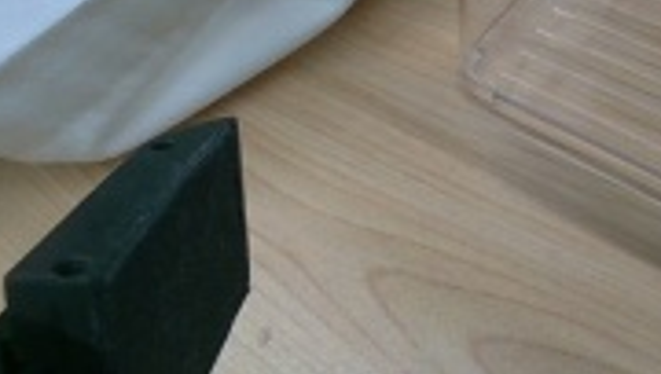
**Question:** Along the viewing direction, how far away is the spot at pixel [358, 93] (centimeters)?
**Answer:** 22.0 centimeters

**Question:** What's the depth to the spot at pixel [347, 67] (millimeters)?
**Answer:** 227 millimeters

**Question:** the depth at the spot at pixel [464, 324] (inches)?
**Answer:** 6.9 inches

